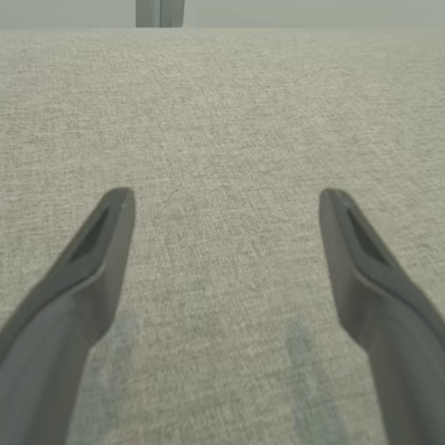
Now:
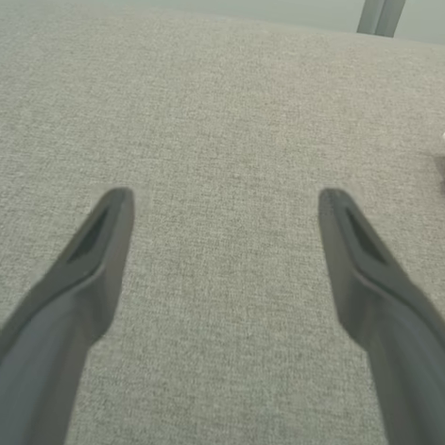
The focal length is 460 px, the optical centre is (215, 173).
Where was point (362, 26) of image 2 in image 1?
[138, 13]
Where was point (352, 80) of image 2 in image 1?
[56, 142]
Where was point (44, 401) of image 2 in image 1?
on the gripper
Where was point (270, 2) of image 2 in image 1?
out of view
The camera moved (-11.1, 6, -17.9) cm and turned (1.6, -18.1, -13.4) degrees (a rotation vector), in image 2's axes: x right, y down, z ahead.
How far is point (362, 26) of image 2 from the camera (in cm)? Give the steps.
Same point in image 1: (138, 13)
Lens distortion: small
Corrected for the turn = (138, 13) rotated by (-1.6, 18.1, 13.4) degrees = (321, 29)
Disparity in x = 321 - 362 = -41 px
Pixels from centre = 321 - 215 = 106 px
Depth = (focal length * move right - pixels from centre * move ahead) / disparity = (460 * (-11.1) - 106 * (-17.9)) / (-41) = (-5106 - (-1897.4)) / (-41) = -3208.6 / (-41) = 78.3 cm
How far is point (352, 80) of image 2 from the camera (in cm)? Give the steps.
Same point in image 1: (56, 142)
Lens distortion: small
Corrected for the turn = (56, 142) rotated by (-1.6, 18.1, 13.4) degrees = (215, 139)
Disparity in x = 215 - 352 = -137 px
Pixels from centre = 215 - 215 = 0 px
Depth = (focal length * move right - pixels from centre * move ahead) / disparity = (460 * (-11.1) - 0 * (-17.9)) / (-137) = (-5106 - 0) / (-137) = -5106 / (-137) = 37.3 cm
